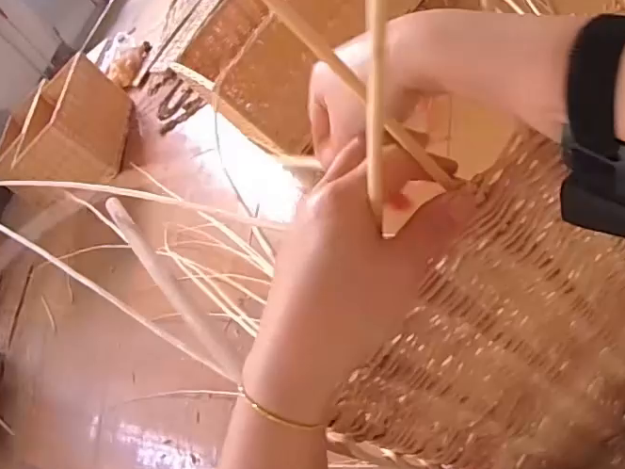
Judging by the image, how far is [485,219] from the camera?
1.027ft

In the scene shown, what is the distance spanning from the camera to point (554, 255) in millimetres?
348

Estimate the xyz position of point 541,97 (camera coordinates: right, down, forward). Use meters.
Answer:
(0.091, -0.055, 0.213)

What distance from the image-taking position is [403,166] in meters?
0.279

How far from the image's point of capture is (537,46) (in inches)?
8.19

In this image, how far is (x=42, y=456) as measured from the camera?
2.083 meters

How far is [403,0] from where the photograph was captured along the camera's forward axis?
5.730 ft

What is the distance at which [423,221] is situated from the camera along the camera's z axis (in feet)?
0.895

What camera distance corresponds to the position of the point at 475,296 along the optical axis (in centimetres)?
34.1

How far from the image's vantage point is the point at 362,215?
0.262m
